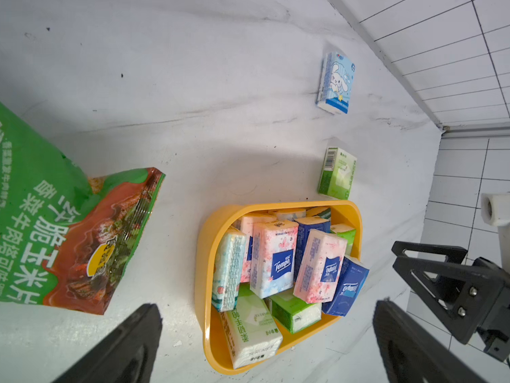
Along the approach direction, how far is the snack bag at 34,232 past the fingertips in inches? Format: JSON Answer: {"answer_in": 1.8}
What planar move lines the claw up with the snack bag at 34,232, no forward motion in inches? Format: JSON Positive means right and up. Answer: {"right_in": -5.3, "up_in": 0.1}
The yellow plastic storage box at 345,212: how far in front of the fingers, along the direction the hand points in inches? Format: JSON Answer: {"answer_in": 8.7}
The yellow plastic storage box at 345,212, left of the hand or right of it? Format: JSON Answer: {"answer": "right"}
